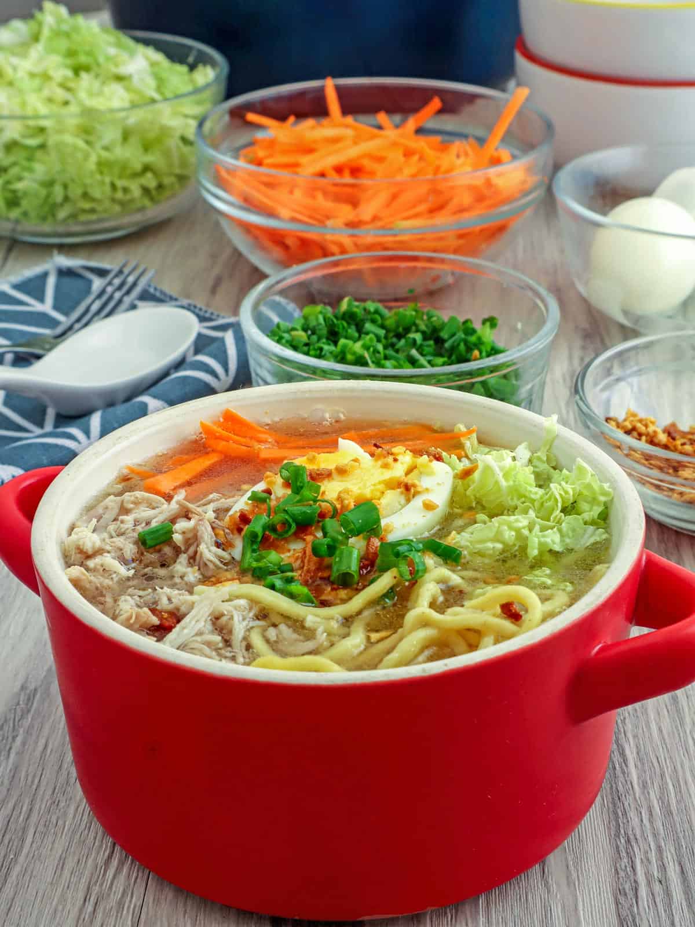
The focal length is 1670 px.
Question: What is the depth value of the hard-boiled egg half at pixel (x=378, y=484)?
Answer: about 46.9 cm

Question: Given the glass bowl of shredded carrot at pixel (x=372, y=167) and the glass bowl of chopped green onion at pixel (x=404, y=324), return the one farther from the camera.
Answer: the glass bowl of shredded carrot

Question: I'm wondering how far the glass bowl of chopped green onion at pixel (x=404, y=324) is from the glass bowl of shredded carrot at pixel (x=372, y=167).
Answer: about 12.8 cm

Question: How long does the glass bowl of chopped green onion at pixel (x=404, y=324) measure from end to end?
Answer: about 11.7 cm

